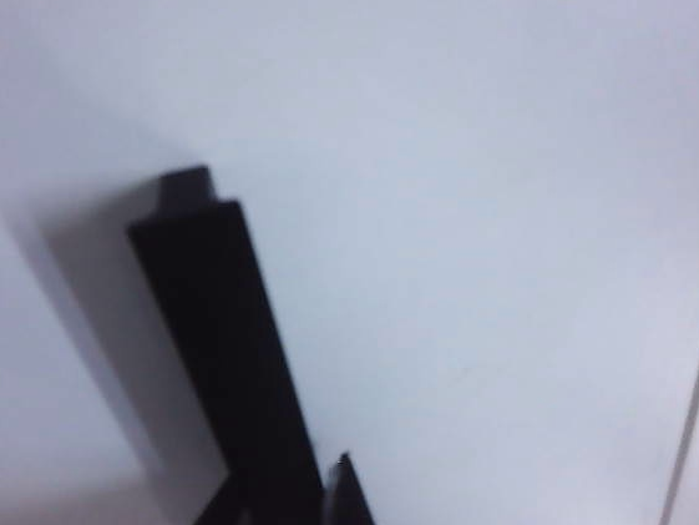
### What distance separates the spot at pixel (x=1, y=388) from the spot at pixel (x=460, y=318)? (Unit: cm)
8.3cm

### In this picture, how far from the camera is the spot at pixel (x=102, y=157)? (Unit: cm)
8.0cm

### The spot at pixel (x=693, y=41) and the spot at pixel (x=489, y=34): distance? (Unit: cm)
3.8cm

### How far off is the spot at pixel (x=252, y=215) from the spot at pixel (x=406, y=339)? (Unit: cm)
4.3cm

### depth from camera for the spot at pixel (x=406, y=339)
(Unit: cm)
11.4cm

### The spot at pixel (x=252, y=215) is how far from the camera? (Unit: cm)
9.0cm

